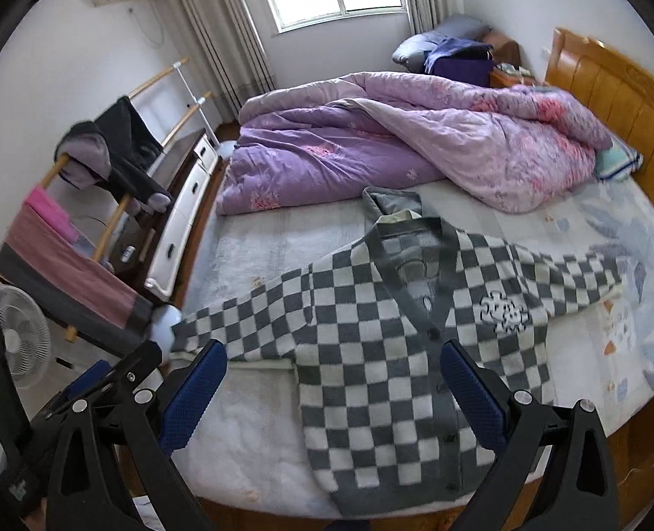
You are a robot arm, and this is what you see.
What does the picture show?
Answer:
A bedroom where two robot grippers face a checkered cardigan spread on a bed, with a rumpled purple and pink floral quilt behind it and a clothes rack and fan to the left.
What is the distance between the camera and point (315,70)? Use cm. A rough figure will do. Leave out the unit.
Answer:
225
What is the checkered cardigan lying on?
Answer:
The checkered cardigan is lying on the bed.
